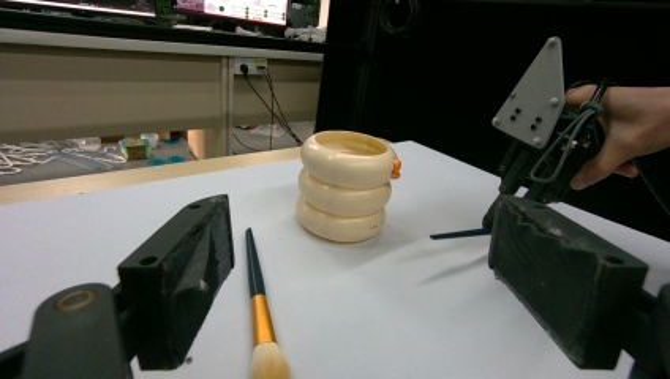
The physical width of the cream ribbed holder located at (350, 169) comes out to 9.6 cm.
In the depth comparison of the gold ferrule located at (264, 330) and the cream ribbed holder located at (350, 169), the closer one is the gold ferrule.
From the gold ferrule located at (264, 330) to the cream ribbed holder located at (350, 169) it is 15.9 cm.
